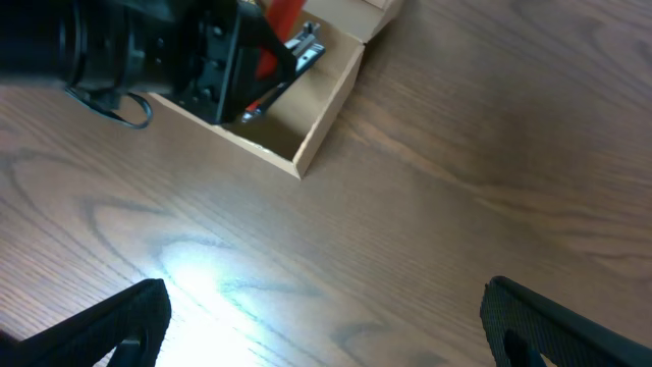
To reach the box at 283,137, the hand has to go left.
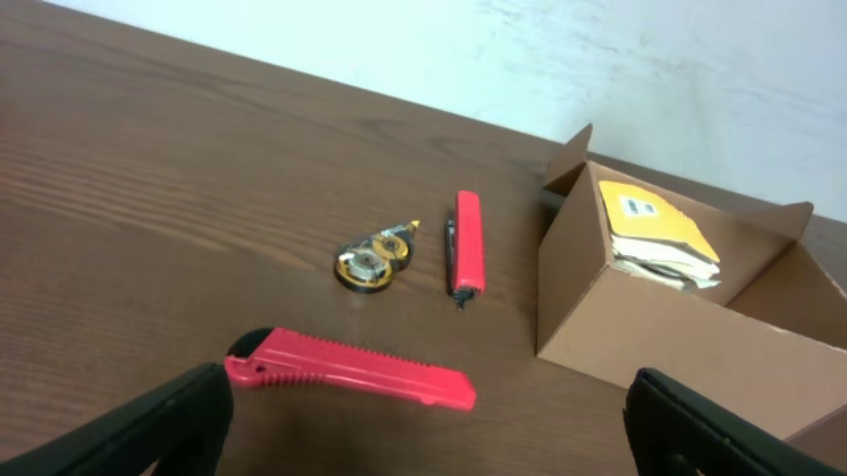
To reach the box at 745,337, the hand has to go right.
